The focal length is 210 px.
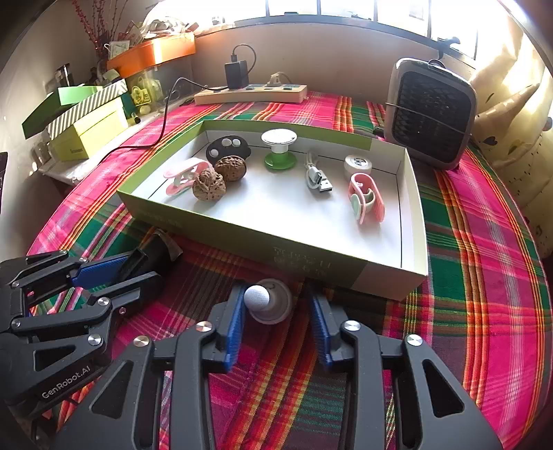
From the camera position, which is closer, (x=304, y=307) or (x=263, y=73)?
(x=304, y=307)

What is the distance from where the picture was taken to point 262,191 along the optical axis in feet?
0.616

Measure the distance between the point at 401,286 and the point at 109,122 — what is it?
0.598 m

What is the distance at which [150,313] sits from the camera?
0.395ft

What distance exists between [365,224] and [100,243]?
0.817ft

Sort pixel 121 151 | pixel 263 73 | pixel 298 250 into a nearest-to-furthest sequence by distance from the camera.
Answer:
1. pixel 298 250
2. pixel 121 151
3. pixel 263 73

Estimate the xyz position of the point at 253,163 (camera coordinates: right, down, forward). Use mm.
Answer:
(-23, -73, 217)

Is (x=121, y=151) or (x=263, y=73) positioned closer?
(x=121, y=151)

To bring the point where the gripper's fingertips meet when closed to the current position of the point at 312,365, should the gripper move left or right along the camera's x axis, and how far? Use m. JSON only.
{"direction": "right", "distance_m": 0.020}

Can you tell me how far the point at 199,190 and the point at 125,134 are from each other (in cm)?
40.3

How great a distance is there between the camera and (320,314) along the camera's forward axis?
8.8 centimetres

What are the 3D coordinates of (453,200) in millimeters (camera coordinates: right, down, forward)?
(201, -36, 175)

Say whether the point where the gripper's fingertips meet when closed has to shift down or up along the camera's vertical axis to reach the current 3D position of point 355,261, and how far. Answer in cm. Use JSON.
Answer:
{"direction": "up", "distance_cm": 2.2}

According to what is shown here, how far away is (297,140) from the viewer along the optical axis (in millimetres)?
214

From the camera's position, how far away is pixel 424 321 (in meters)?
0.106

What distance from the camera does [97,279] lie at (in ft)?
0.356

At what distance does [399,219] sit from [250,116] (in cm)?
27.9

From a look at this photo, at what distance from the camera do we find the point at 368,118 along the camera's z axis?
31.8 cm

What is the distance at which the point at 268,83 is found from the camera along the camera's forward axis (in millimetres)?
379

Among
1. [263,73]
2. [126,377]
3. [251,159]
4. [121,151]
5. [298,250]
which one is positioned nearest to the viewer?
[126,377]

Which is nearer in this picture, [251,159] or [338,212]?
[338,212]

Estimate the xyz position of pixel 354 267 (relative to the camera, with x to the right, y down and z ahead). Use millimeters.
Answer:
(42, 18, 106)

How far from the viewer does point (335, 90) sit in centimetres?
44.0

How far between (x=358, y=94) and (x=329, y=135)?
0.368m

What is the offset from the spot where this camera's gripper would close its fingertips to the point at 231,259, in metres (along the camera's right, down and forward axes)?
(-0.031, -0.018, 0.017)

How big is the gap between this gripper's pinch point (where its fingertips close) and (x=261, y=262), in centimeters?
2.1

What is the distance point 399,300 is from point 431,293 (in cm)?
3.0
